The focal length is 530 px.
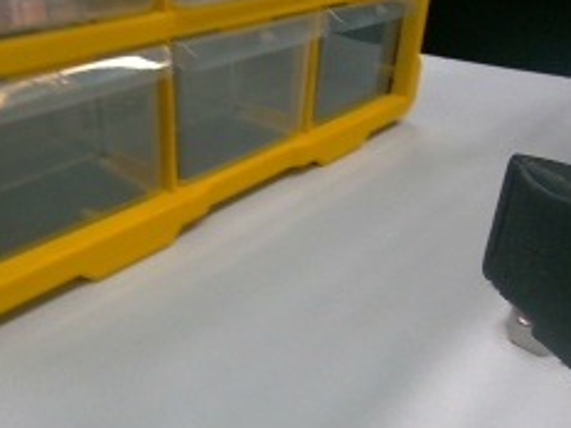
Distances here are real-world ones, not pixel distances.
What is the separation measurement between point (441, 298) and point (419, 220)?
2.90 inches

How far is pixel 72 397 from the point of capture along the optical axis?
188 millimetres

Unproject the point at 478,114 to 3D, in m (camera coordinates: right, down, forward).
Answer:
(0.168, -0.089, 0.506)

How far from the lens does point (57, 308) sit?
228 mm

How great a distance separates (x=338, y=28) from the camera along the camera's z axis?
13.40 inches

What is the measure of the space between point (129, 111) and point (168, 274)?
8.1 centimetres

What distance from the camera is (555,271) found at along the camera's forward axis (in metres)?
0.082

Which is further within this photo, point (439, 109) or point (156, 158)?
point (439, 109)

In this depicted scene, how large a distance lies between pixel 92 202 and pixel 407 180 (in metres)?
0.214

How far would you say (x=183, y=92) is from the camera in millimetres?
264

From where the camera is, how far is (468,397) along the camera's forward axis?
21.0 centimetres

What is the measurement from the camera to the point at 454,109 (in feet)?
1.683

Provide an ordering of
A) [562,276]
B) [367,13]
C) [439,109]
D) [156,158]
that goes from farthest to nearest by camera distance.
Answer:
[439,109], [367,13], [156,158], [562,276]

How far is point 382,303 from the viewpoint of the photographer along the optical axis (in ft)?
0.837

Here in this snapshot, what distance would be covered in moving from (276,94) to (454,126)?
20.2 centimetres

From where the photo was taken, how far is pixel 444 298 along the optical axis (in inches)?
10.30

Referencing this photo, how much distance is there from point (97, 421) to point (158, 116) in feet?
0.473

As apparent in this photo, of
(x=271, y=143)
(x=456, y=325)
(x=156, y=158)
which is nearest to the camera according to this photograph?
(x=456, y=325)

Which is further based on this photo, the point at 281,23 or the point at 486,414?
the point at 281,23

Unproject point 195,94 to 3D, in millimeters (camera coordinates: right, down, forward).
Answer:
(-47, -62, 272)

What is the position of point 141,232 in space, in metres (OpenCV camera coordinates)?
(-0.072, 0.009, 0.261)

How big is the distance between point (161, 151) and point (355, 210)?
125 millimetres

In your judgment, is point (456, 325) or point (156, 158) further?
point (156, 158)
